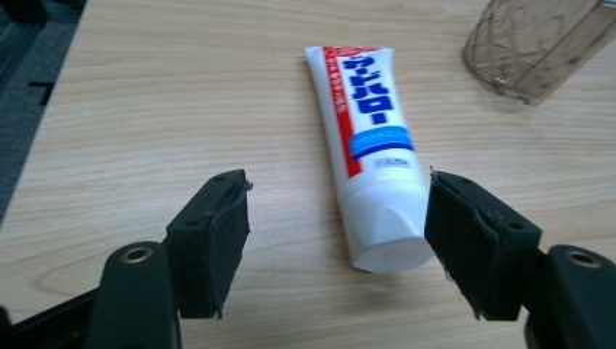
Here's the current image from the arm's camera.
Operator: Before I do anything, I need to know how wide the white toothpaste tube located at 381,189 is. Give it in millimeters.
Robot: 38 millimeters.
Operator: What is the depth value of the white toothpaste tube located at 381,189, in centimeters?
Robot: 12.6 centimeters.
